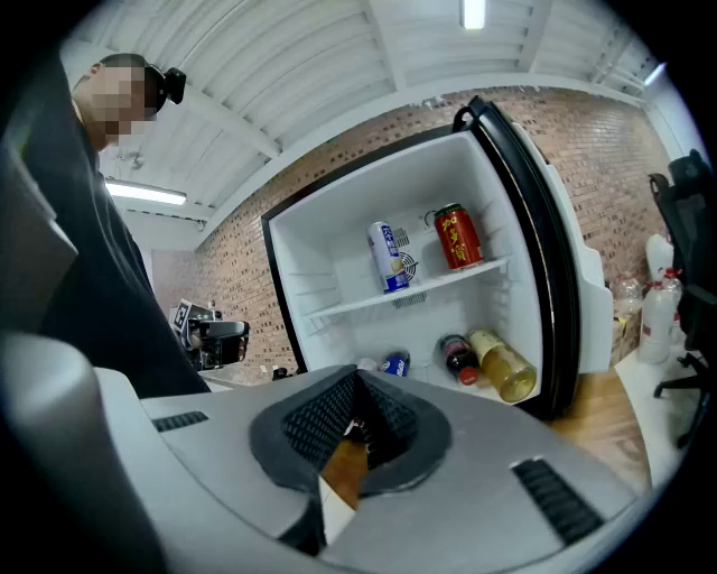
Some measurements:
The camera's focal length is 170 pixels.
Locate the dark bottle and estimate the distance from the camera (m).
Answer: 458,358, 0.317 meters
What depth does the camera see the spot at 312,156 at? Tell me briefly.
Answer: It's 1.618 meters away.
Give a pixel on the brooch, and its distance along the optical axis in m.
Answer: I can't see the brooch here.
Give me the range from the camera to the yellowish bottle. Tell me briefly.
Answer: That's 0.222 meters.
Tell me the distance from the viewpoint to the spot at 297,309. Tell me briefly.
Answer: The camera is 0.347 meters from the spot at 297,309.
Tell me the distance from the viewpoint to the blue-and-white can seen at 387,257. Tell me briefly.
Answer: 0.346 meters from the camera.
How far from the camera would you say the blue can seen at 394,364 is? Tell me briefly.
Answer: 0.378 meters, roughly.
